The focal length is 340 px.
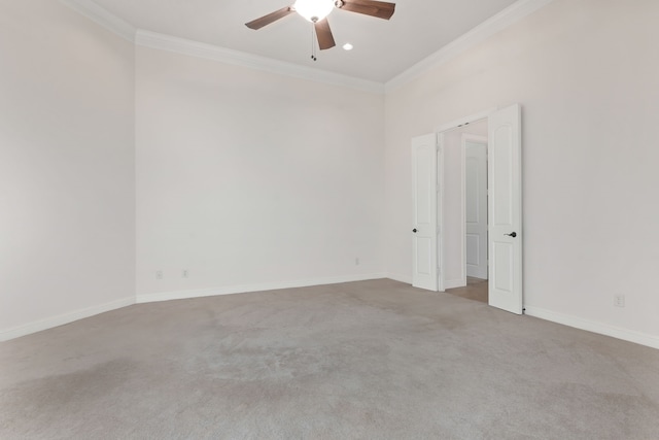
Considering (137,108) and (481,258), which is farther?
(481,258)

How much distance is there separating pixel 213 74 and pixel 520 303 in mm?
5021

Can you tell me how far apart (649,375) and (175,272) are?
4.93 m

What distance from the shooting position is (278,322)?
3613mm

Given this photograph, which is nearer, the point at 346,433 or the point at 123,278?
the point at 346,433

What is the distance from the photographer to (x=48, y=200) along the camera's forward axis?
3.43m

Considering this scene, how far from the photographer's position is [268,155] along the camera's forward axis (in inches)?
206

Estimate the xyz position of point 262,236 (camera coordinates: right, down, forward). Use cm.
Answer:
(-104, 25, 517)

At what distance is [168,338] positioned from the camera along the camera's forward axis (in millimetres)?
3113

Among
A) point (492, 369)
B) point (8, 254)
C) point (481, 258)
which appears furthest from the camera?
point (481, 258)

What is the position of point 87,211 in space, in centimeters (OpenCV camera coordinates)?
(-276, -9, 381)

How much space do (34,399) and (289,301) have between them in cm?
275

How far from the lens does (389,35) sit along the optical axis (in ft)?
14.6

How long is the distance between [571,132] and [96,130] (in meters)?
5.21

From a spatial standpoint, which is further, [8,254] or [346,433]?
[8,254]

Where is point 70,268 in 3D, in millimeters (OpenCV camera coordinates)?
(-2812, 525, 3641)

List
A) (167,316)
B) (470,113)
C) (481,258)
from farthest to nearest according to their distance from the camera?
(481,258) > (470,113) > (167,316)

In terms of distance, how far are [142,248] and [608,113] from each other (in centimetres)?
543

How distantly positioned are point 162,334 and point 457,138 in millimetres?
4934

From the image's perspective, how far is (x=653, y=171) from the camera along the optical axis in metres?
2.85

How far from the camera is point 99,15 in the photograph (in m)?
3.91

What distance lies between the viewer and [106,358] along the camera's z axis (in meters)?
2.68

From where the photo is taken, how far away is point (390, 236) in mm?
6070
